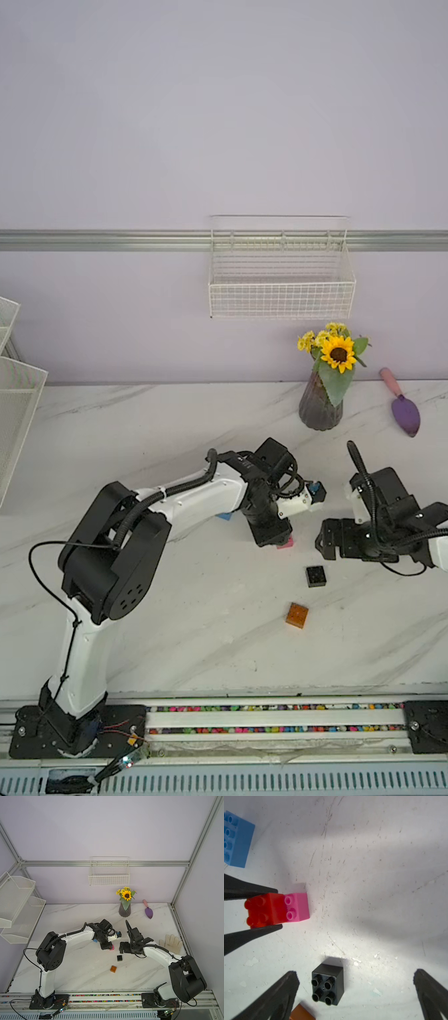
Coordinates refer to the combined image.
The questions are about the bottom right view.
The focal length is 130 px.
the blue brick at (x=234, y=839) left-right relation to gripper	left
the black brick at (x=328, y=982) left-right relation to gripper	left
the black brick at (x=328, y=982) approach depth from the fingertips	22 mm
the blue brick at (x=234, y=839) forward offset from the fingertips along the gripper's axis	127 mm
